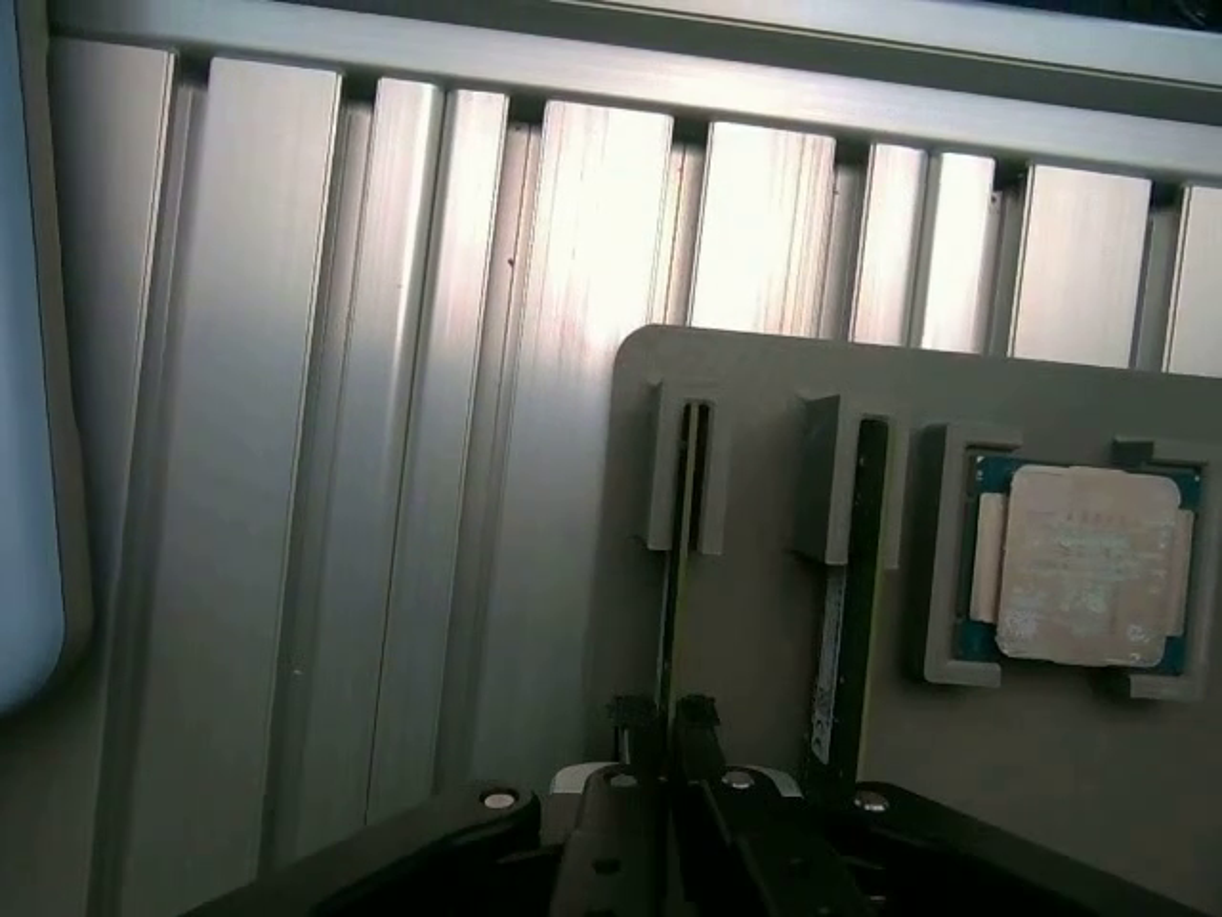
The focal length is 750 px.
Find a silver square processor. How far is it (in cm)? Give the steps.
Position in the image: (1096, 539)
Edge pixels: (1084, 666), (1101, 470)
Span in the image = √((1101 − 1084)² + (666 − 470)²) = 197 px
Actual span ≈ 4.3 cm
Distance = focal length × actual span / span in the image = 750 × 4.3 / 197 = 16.4 cm
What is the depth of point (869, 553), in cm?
15.2
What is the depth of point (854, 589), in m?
0.157
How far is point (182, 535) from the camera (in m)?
0.177
